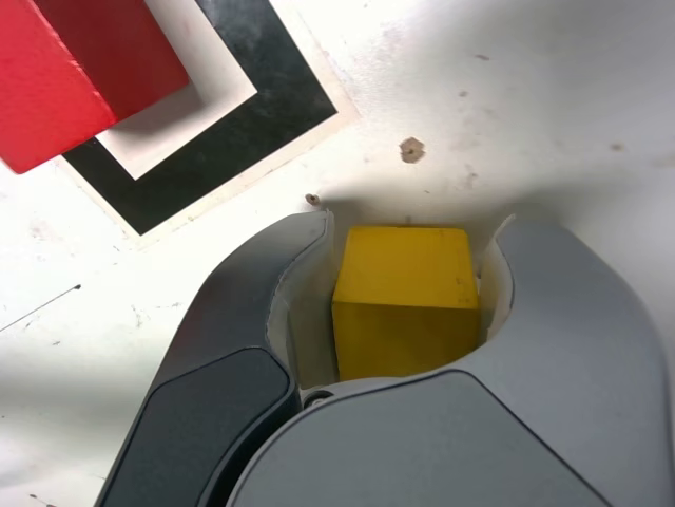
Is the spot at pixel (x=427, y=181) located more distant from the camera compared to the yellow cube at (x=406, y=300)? Yes.
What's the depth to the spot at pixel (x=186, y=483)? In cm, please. 5.7cm.
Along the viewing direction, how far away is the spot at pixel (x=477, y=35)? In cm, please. 11.1cm.
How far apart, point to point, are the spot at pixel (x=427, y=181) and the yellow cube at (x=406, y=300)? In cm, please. 4.7cm.
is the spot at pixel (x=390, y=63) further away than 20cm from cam No.
